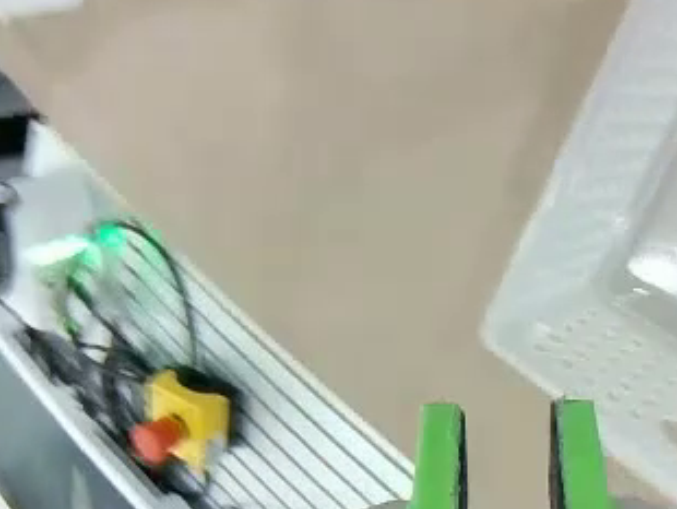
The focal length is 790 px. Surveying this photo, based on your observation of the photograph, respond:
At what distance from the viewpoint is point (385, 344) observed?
46.0 centimetres

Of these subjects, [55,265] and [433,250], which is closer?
[433,250]

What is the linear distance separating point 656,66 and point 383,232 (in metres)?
0.20

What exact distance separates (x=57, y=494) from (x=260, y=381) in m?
0.48

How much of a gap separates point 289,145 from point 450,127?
120 millimetres

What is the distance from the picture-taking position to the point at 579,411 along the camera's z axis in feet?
0.44

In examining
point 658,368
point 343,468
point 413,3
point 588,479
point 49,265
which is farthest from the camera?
point 49,265

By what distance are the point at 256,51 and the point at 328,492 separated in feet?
1.41

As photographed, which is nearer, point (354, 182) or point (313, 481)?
point (354, 182)

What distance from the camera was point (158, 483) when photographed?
0.91m

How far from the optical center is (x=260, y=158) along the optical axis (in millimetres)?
505

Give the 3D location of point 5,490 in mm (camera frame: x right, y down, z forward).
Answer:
(-569, 385, 1214)

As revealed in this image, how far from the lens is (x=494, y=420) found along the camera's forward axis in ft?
1.37

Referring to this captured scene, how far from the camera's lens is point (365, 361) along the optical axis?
0.47 metres

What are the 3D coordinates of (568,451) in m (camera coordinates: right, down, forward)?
(0.038, 0.033, 0.125)

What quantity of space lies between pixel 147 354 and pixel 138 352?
2.1cm

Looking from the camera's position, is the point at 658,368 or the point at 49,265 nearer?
the point at 658,368

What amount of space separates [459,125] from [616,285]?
4.52 inches

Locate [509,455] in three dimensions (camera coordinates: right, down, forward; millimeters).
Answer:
(91, 110, 414)

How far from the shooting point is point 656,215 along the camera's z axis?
0.34 m

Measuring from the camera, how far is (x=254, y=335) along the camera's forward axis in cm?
76.5

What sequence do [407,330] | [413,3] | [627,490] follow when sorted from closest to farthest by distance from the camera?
[627,490], [413,3], [407,330]

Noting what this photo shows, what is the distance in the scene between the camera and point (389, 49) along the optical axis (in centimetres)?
42.0
